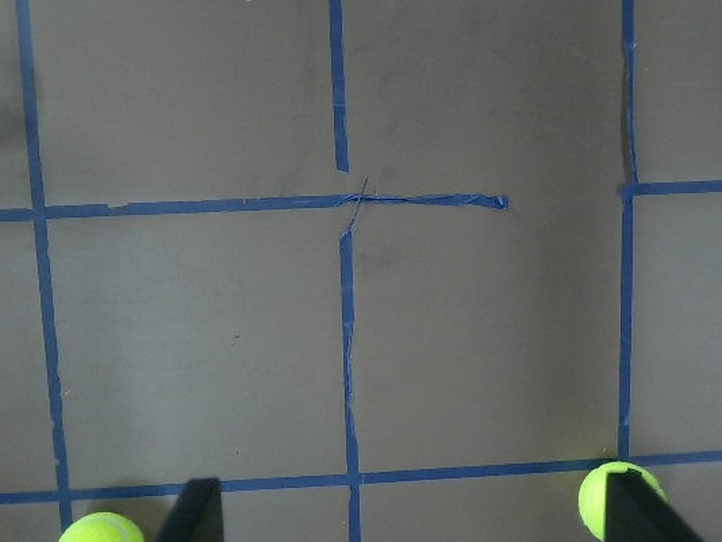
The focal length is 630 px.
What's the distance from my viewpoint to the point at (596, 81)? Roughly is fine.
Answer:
That's 51 centimeters.
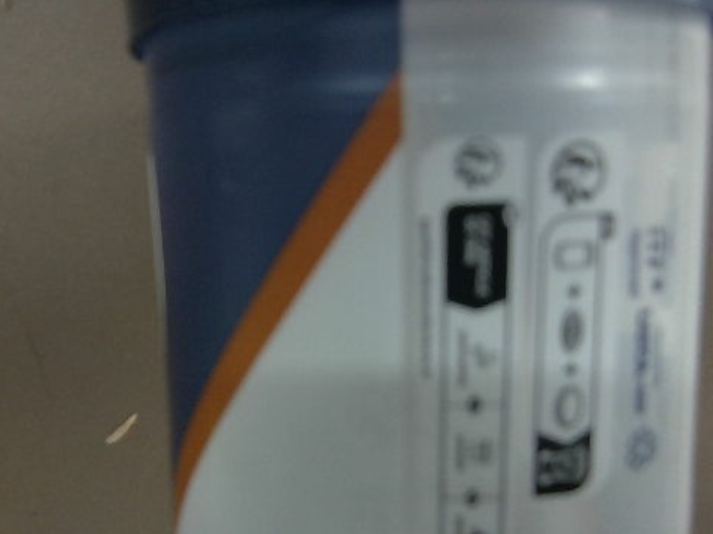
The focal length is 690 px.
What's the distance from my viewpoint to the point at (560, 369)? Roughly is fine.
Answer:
That's 8 centimeters.
